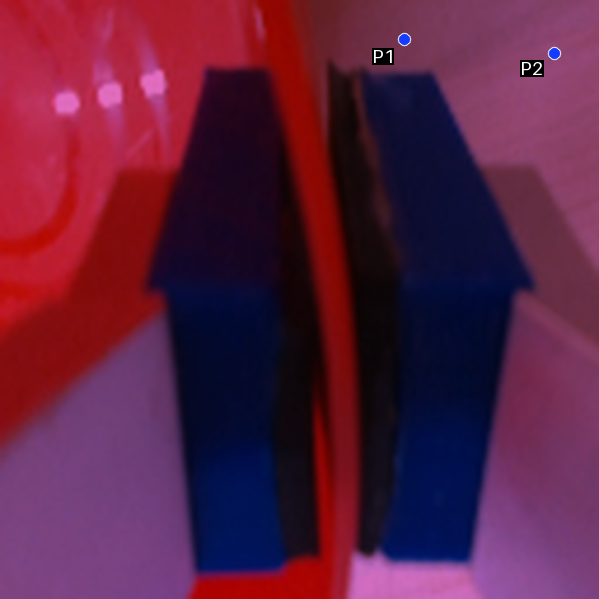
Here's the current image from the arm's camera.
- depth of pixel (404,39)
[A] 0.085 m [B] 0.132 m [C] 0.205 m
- B
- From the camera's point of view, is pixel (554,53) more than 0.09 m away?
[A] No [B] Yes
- B
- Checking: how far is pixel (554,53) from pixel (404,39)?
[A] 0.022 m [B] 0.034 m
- B
